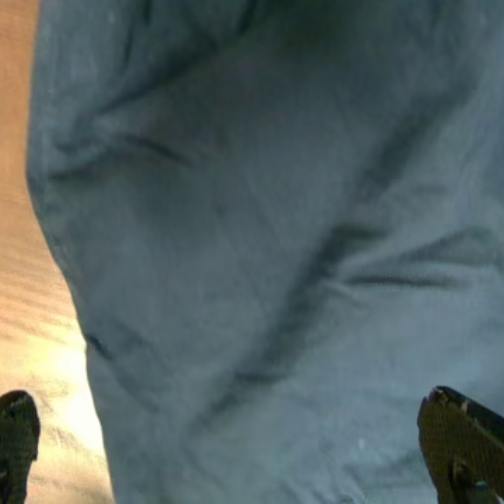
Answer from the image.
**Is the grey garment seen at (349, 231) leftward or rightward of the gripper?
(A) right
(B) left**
(A)

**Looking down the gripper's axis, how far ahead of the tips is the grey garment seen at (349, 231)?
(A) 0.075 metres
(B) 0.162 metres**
(B)

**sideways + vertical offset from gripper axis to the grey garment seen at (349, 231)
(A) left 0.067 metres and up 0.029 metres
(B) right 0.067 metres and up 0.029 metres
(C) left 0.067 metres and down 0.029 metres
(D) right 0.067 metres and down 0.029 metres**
(D)

